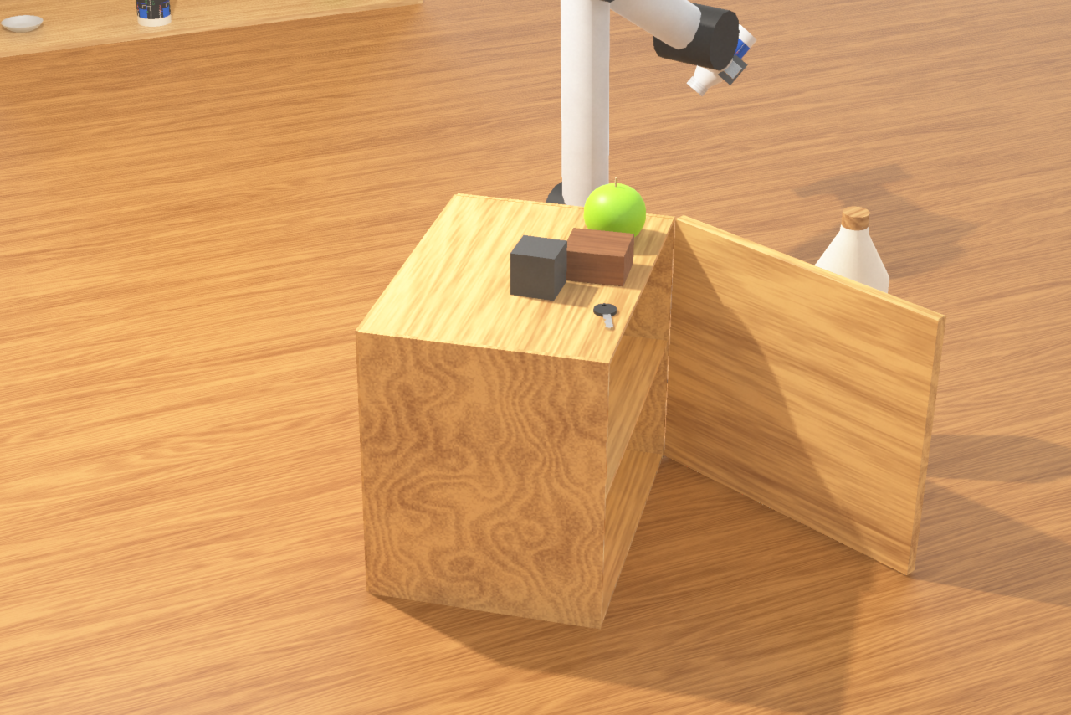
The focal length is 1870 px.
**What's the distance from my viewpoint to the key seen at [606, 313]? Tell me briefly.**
1.84 meters from the camera.

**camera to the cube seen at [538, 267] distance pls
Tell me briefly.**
I'd estimate 1.86 meters.

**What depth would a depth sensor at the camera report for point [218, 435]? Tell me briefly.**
Somewhere near 2.24 meters.

